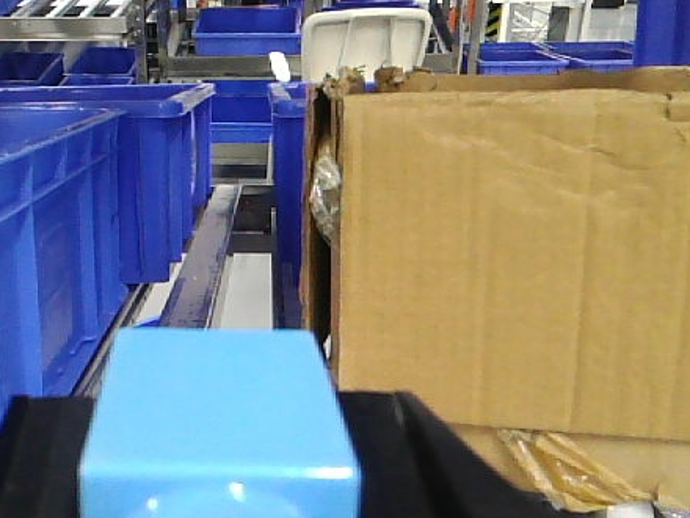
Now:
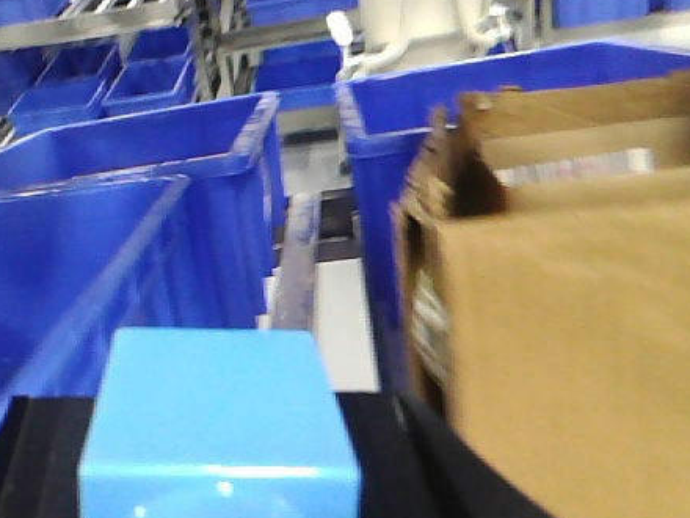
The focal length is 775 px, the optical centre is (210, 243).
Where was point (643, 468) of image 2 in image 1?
[492, 331]
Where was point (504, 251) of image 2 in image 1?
[394, 121]
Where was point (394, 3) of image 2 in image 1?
[333, 51]
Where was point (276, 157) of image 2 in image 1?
[206, 140]
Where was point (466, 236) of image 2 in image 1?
[365, 104]
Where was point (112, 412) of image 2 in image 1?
on the gripper
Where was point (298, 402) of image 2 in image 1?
on the gripper
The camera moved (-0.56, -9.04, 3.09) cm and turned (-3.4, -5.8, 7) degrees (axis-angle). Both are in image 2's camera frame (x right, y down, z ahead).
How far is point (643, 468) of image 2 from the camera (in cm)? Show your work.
In image 1: (492, 331)
Lens distortion: small
Corrected for the turn = (492, 331) rotated by (3.4, 5.8, -7) degrees = (589, 246)
Parallax in y = 246 - 468 = -222 px
Pixels from centre = 246 - 243 = 3 px
Depth = (focal length * move down - pixels from centre * move ahead) / parallax = (775 * (-9.04) - 3 * 3.09) / (-222) = (-7006 - 9.27) / (-222) = -7015.27 / (-222) = 31.6 cm
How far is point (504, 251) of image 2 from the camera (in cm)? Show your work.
In image 1: (394, 121)
Lens distortion: small
Corrected for the turn = (394, 121) rotated by (3.4, 5.8, -7) degrees = (462, 42)
Parallax in y = 42 - 251 = -209 px
Pixels from centre = 42 - 243 = -201 px
Depth = (focal length * move down - pixels from centre * move ahead) / parallax = (775 * (-9.04) - (-201) * 3.09) / (-209) = (-7006 - (-621.09)) / (-209) = -6384.91 / (-209) = 30.5 cm
